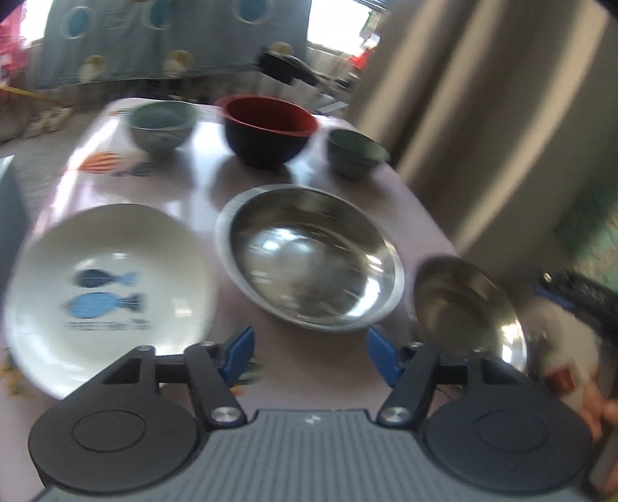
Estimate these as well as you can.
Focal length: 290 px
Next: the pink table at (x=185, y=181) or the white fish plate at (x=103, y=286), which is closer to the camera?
white fish plate
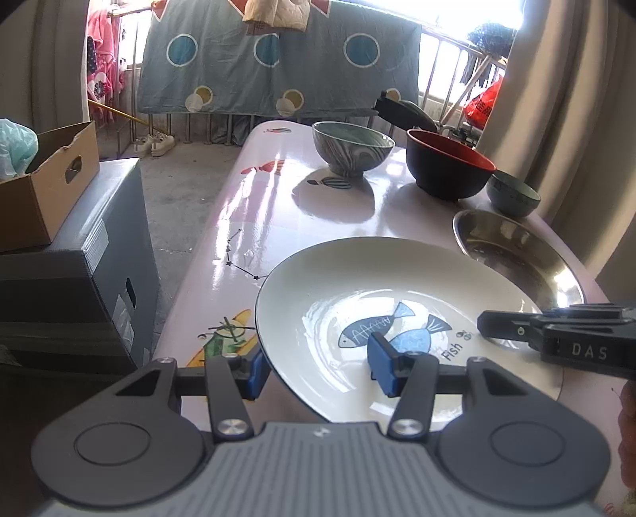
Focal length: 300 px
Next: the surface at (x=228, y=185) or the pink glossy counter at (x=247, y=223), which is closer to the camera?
pink glossy counter at (x=247, y=223)
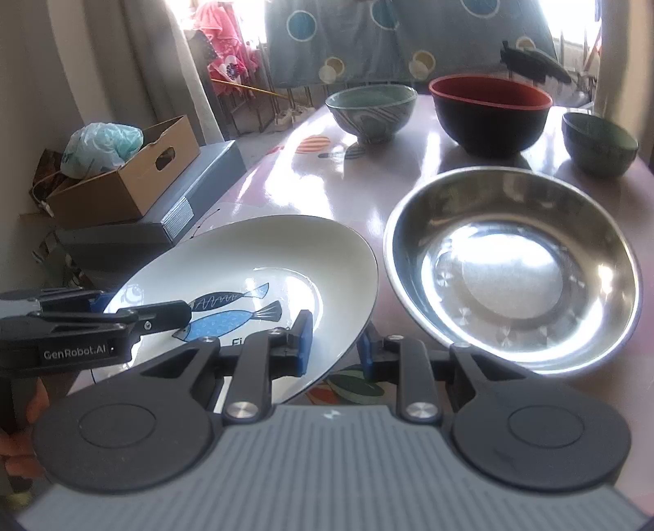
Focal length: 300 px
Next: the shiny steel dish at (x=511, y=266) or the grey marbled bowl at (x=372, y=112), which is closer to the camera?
shiny steel dish
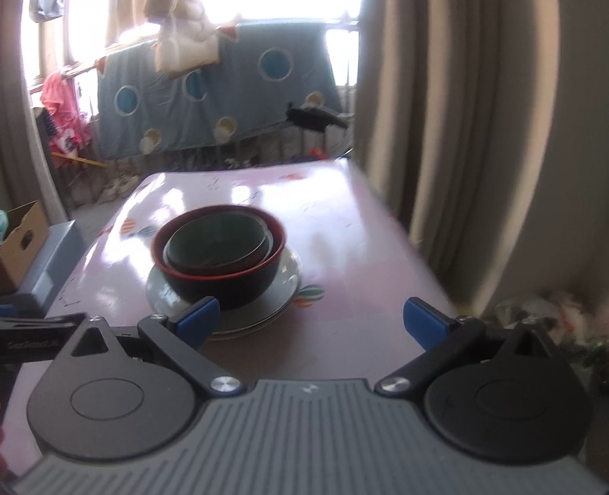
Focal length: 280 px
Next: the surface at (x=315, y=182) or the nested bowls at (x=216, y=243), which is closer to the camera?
nested bowls at (x=216, y=243)
